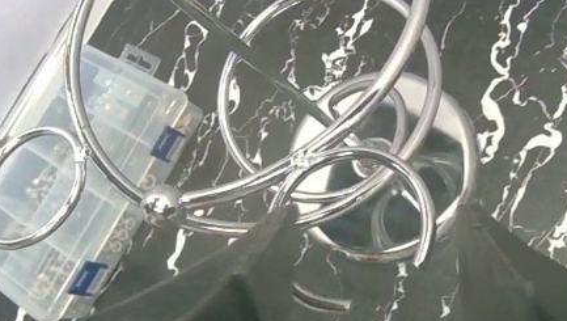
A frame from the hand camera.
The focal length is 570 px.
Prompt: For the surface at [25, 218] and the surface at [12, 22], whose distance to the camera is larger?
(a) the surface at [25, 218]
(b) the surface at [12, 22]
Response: (b) the surface at [12, 22]

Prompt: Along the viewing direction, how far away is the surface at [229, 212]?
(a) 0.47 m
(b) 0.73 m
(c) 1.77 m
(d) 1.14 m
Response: (a) 0.47 m

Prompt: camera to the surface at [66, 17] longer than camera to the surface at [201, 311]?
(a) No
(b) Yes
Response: (b) Yes

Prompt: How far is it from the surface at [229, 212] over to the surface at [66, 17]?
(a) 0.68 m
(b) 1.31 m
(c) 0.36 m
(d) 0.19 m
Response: (c) 0.36 m

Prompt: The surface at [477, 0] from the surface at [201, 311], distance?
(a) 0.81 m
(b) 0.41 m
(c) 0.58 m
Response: (b) 0.41 m

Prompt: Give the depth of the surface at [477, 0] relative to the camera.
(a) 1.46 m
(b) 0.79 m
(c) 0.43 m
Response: (c) 0.43 m

